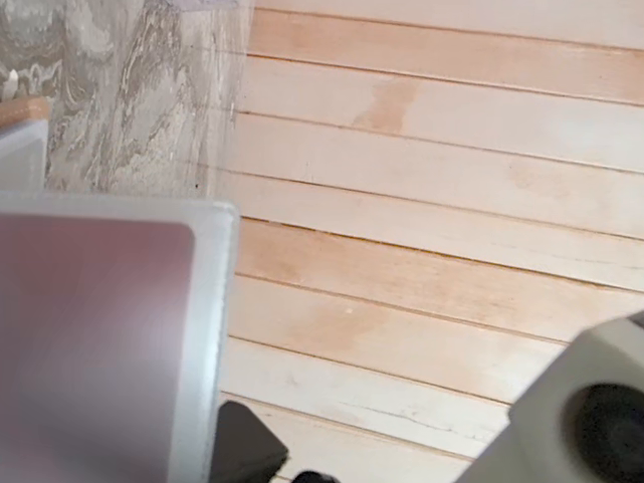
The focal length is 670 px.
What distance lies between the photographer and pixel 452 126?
0.862 metres

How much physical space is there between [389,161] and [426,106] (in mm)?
72

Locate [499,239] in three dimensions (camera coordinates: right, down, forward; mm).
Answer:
(182, -8, 878)

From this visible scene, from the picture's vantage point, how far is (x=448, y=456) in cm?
89.7

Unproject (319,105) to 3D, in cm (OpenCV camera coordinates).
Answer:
(-0.8, -15.3, 84.9)

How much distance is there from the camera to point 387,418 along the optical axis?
34.98 inches

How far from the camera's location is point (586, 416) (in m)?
0.166

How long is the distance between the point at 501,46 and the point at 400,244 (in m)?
0.239

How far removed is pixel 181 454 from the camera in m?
0.122

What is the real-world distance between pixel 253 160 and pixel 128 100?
580 mm

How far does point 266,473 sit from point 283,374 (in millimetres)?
695

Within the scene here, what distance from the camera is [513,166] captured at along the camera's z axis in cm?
87.2

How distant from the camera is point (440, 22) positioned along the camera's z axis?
0.849m

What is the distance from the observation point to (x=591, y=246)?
885mm

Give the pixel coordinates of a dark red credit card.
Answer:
[49, 421]
